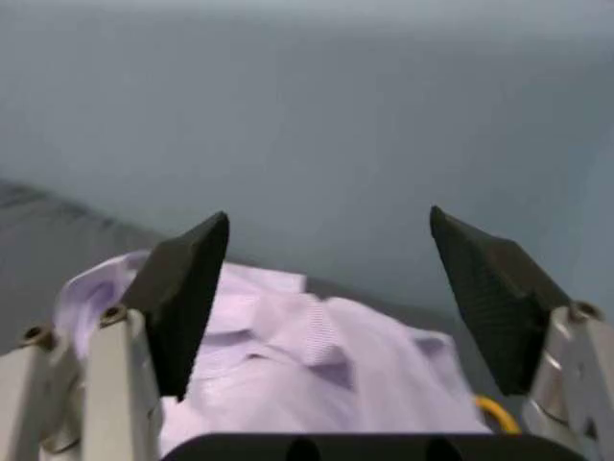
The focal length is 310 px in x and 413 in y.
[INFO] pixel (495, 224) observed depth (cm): 50.6
